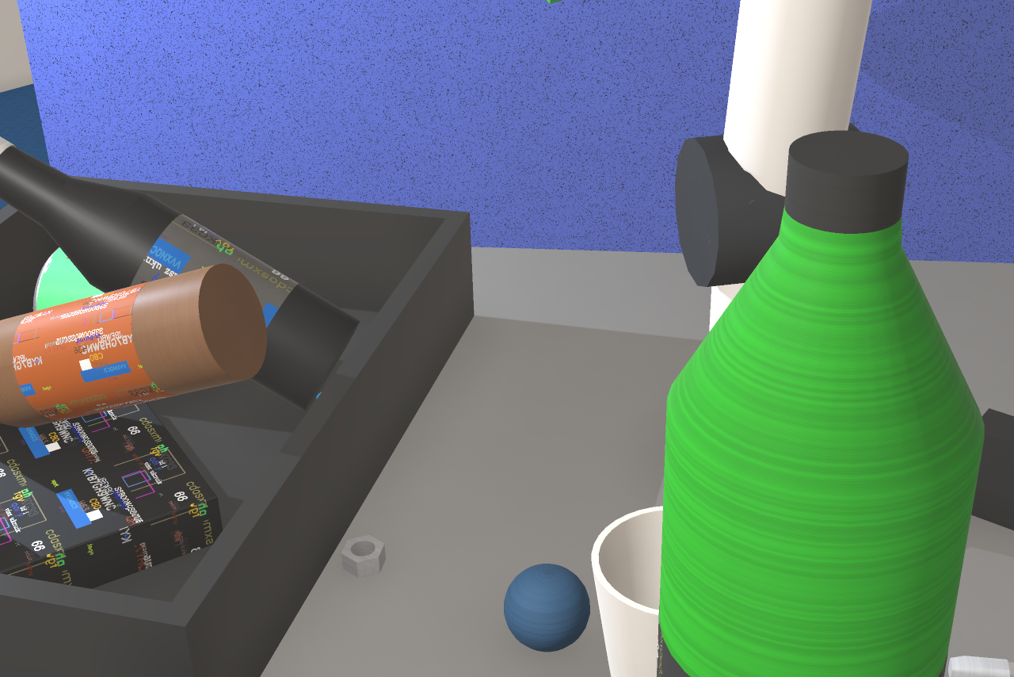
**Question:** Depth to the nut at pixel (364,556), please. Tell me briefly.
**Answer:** Somewhere near 70.4 centimetres.

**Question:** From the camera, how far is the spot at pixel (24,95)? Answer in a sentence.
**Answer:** It's about 380.6 centimetres away.

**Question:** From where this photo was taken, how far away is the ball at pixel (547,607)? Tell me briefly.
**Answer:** Roughly 63.3 centimetres from the viewpoint.

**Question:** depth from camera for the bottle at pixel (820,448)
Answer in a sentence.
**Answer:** It's roughly 36.4 centimetres from the lens.

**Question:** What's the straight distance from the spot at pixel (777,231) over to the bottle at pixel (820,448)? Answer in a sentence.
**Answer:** The distance is about 32.0 centimetres.

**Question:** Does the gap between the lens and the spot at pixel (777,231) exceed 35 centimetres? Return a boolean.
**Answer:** True

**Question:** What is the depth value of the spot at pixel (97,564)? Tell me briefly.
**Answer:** Looks like 69.4 centimetres.

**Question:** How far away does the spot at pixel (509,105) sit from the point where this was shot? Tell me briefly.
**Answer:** Somewhere near 130.5 centimetres.

